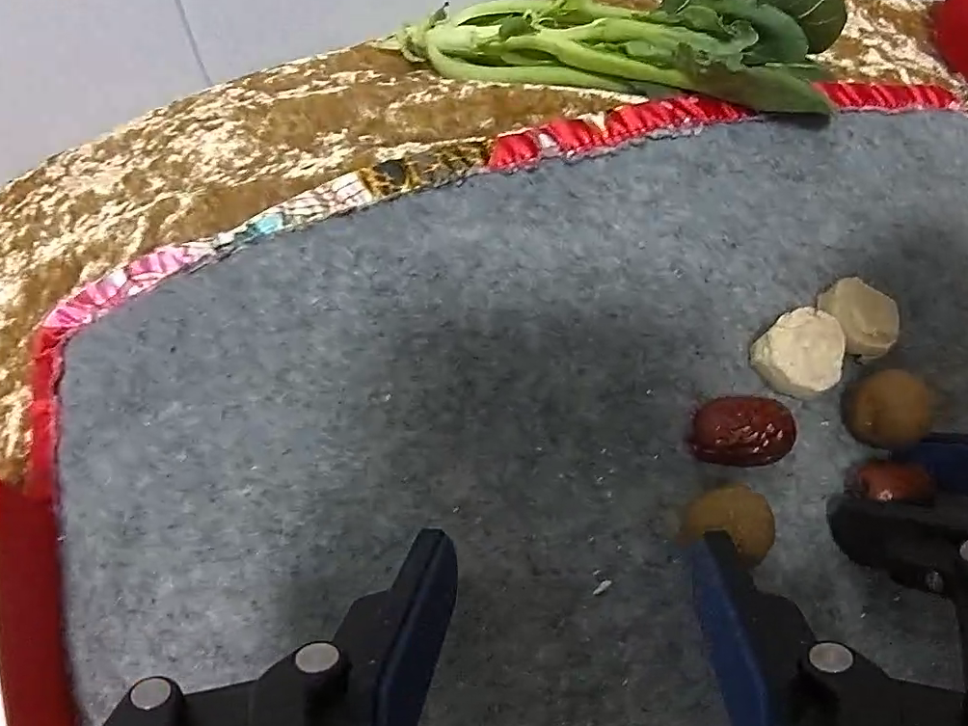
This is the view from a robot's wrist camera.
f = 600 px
How far should the jaws open to grab the wrinkled dark brown date at column 739, row 430 in cm? A rough figure will do.
2 centimeters.
distance camera the wrinkled dark brown date at column 739, row 430
I need it in cm. A rough figure will do.
14 centimeters.
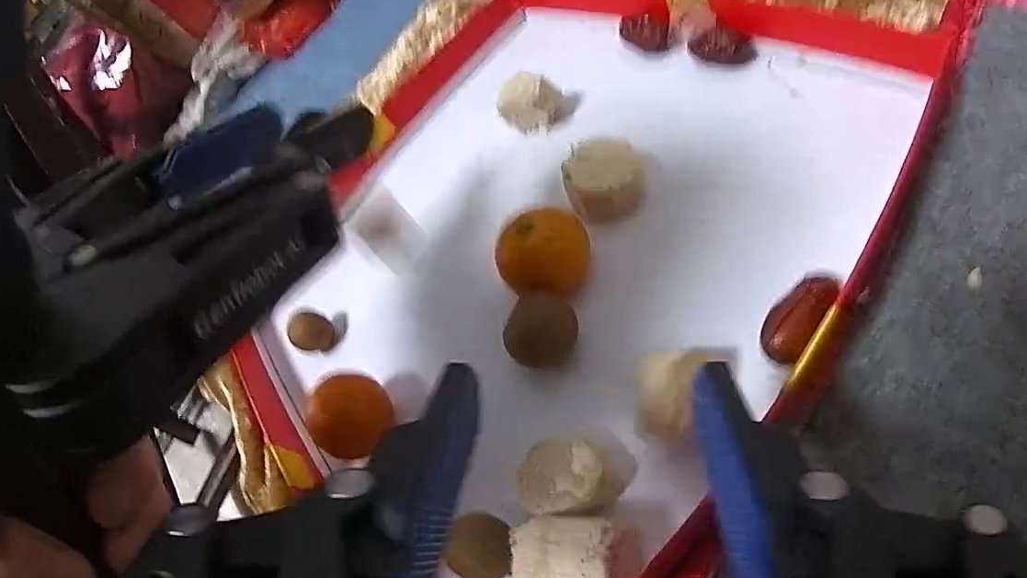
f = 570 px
How far should the jaws open to grab the brown round fruit at column 541, row 333 in cm? A rough figure will do.
2 centimeters.
distance camera the brown round fruit at column 541, row 333
I need it in cm. A rough figure will do.
18 centimeters.
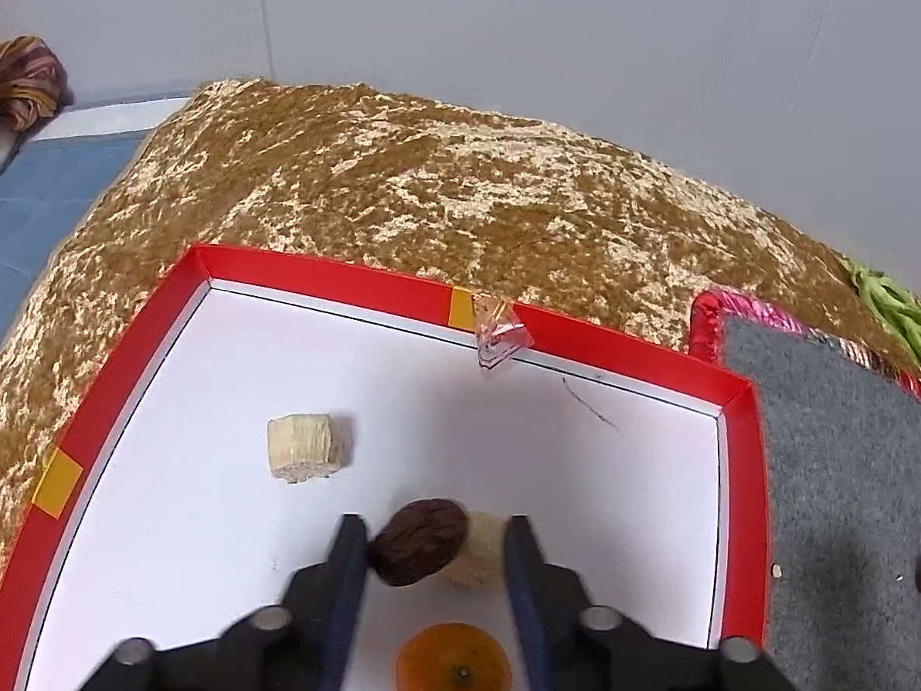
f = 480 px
distance camera the wrinkled dark brown date at column 421, row 539
I need it in cm. A rough figure will do.
11 centimeters.
